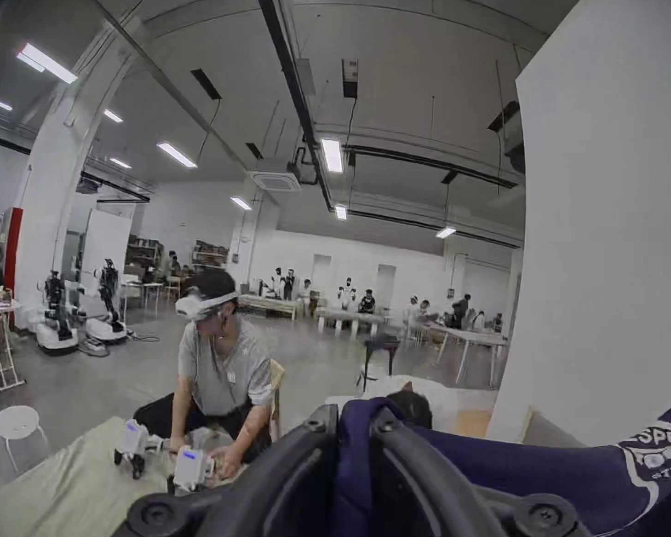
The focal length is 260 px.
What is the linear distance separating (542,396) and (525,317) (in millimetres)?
463

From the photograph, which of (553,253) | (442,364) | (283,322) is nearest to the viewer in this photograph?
(553,253)

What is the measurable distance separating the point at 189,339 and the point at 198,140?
8409 millimetres

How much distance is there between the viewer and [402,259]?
8975 millimetres

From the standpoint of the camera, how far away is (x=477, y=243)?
29.187ft

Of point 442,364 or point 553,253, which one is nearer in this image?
point 553,253

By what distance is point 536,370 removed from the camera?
3.173 feet

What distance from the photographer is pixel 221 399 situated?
1.02 metres

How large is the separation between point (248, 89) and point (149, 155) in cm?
570.3

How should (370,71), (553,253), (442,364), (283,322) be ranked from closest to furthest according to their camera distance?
(553,253) < (370,71) < (442,364) < (283,322)

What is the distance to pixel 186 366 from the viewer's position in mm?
1015

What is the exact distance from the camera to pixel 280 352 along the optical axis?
435.9 centimetres

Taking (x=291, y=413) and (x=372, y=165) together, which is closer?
(x=291, y=413)

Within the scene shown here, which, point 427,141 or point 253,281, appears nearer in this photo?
point 427,141

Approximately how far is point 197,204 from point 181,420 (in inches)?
415.36

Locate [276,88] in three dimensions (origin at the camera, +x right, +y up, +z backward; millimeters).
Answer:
(-1357, 4054, -4937)

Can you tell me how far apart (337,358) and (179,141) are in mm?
8239

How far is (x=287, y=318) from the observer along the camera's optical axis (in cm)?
807.6

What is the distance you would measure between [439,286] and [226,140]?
8.68 metres

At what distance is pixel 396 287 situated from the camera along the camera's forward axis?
8731 millimetres

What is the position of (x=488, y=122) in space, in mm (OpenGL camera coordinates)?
(3251, 3352, -4599)

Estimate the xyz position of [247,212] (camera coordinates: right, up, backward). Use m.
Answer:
(-3.380, 2.208, -9.678)

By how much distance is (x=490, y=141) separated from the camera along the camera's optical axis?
17.140ft
